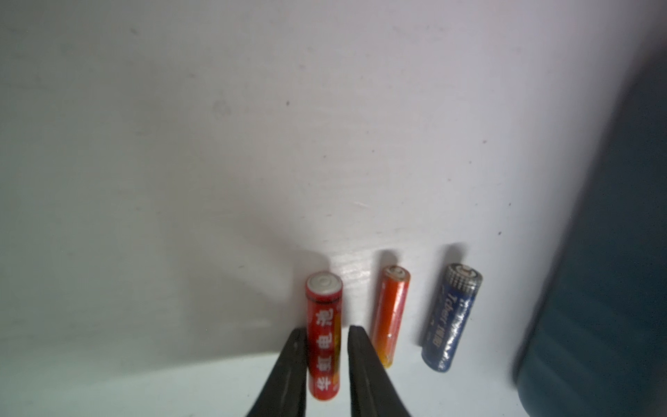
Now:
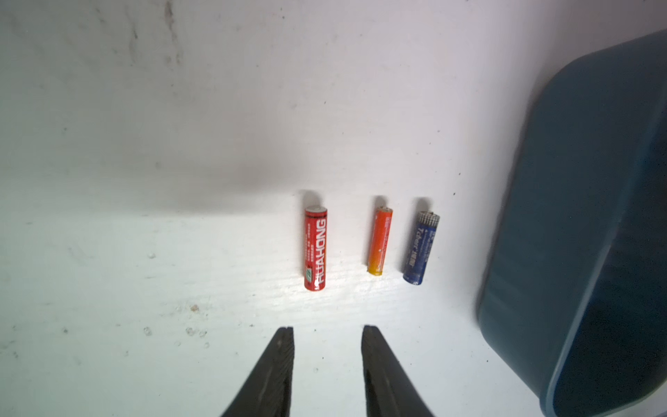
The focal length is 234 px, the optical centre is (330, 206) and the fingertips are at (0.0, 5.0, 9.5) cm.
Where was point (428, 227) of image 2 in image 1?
[464, 295]
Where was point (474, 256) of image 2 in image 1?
[518, 310]
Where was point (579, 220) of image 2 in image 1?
out of view
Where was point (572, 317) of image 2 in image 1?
out of view
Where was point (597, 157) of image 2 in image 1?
out of view
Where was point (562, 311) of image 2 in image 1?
out of view
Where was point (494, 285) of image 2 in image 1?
[547, 351]
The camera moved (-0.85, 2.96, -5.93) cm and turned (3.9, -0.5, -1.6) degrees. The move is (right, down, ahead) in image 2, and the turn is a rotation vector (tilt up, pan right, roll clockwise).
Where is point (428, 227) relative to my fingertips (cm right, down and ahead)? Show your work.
Same point in image 1: (464, 295)
Lens distortion: small
Without the rotation = (464, 295) rotated by (-3.9, 0.5, 1.6) degrees = (468, 318)
Disparity in y = 318 - 227 = 91 px
Pixels from centre = 318 - 206 = 112 px
Depth = (focal length · move down - pixels from centre · move ahead) / disparity = (234 · 2.96 - 112 · (-5.93)) / 91 = (692.64 - (-664.16)) / 91 = 1356.8 / 91 = 14.9 cm
Right of the camera = (x - centre x) · depth / focal length = (428 - 330) · 14.9 / 234 = 6.2 cm
Down from the camera = (y - centre y) · depth / focal length = (227 - 206) · 14.9 / 234 = 1.3 cm
Offset = (right, down, depth) - fingertips = (6.2, 1.3, 14.9) - (0.0, 5.0, 9.5) = (6.2, -3.7, 5.4) cm
If I closed now, would that point be between the fingertips? no
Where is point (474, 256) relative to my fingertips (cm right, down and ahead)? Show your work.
Same point in image 1: (518, 310)
Lens distortion: small
Without the rotation = (518, 310) rotated by (-3.9, 0.5, 1.6) degrees = (525, 336)
Disparity in y = 336 - 256 = 80 px
Pixels from centre = 336 - 206 = 130 px
Depth = (focal length · move down - pixels from centre · move ahead) / disparity = (234 · 2.96 - 130 · (-5.93)) / 80 = (692.64 - (-770.9)) / 80 = 1463.54 / 80 = 18.3 cm
Right of the camera ≈ 11.3 cm
Down from the camera ≈ 3.7 cm
Offset = (right, down, depth) - fingertips = (11.3, 3.7, 18.3) - (0.0, 5.0, 9.5) = (11.3, -1.3, 8.8) cm
If I closed now, would that point be between the fingertips? no
